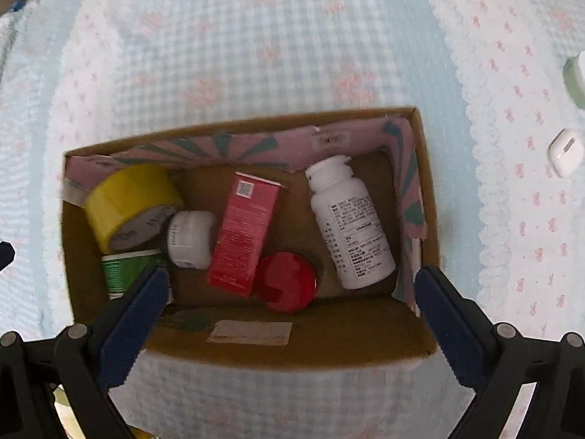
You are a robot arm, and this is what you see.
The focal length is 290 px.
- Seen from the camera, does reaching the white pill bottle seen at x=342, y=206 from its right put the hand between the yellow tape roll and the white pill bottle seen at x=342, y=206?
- No.
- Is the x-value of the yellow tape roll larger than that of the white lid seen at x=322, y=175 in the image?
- No.
